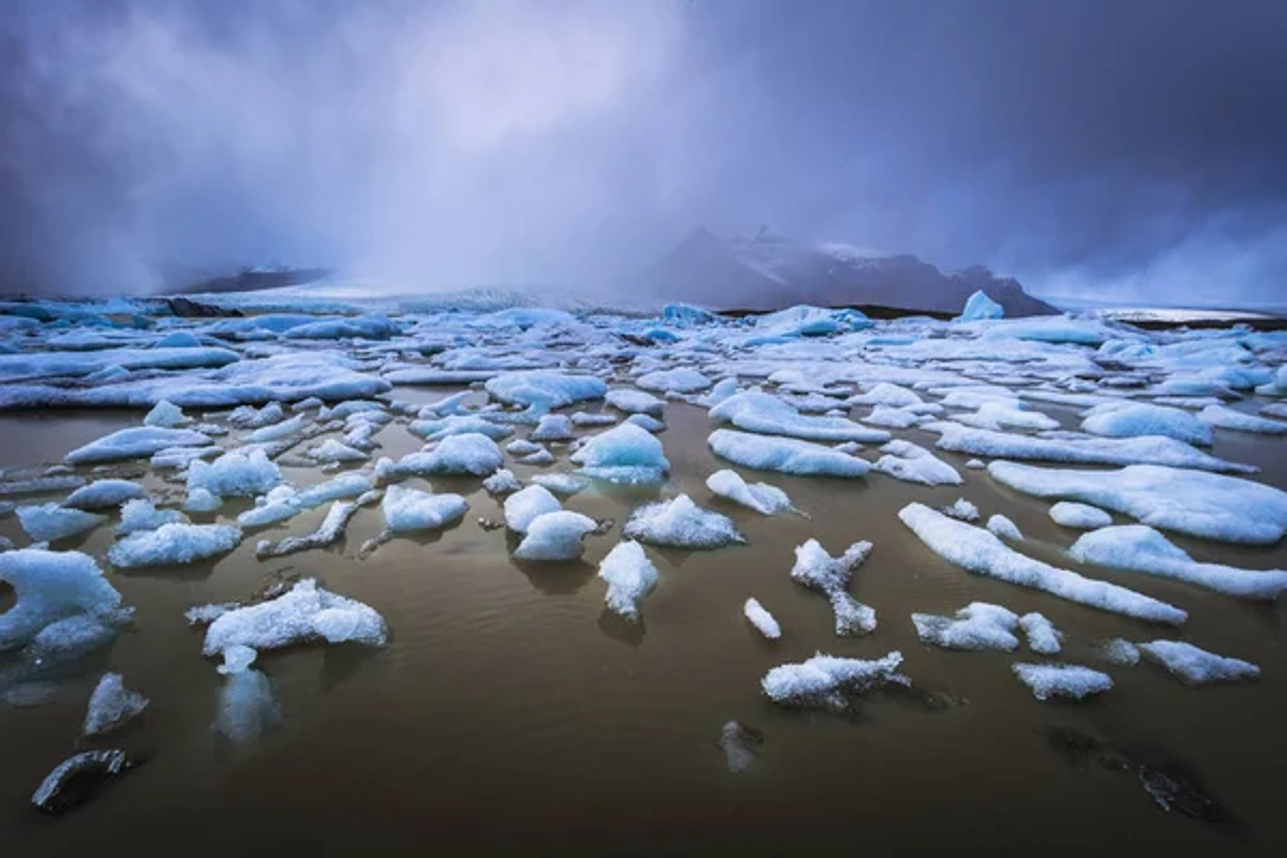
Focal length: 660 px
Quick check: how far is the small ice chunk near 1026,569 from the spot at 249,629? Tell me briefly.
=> About 12.6 feet apart.
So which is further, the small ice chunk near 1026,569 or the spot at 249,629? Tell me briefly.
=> The small ice chunk near 1026,569, I'd say.
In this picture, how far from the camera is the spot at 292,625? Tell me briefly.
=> 9.6 feet, roughly.
